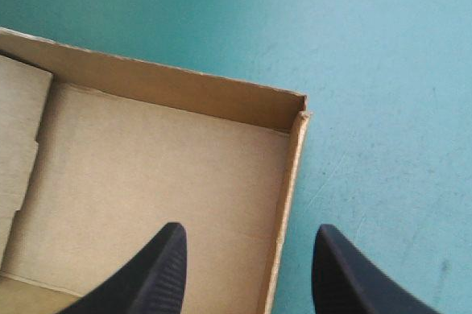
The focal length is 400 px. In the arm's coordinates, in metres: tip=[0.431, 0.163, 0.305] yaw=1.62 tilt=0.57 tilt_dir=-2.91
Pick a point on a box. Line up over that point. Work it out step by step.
Box: at (147, 145)
Going straight down, the gripper lands at: (274, 236)
Error right in the picture ≈ -0.115 m
Error up in the picture ≈ 0.079 m
Picture right, in the arm's axes = (cos(yaw), sin(yaw)) = (cos(1.62), sin(1.62)) = (-0.049, 0.999)
Picture up, in the arm's axes = (-sin(yaw), cos(yaw)) = (-0.999, -0.049)
Move = error right · picture right + error up · picture up = -0.115 · (-0.049, 0.999) + 0.079 · (-0.999, -0.049) = (-0.073, -0.119) m
New position = tip + move = (0.431, 0.163) + (-0.073, -0.119) = (0.358, 0.044) m
Length of the move = √((-0.073)² + (-0.119)²) = 0.140 m
Lined up before the move (within 0.02 m)? 0.140 ≥ 0.02, so no
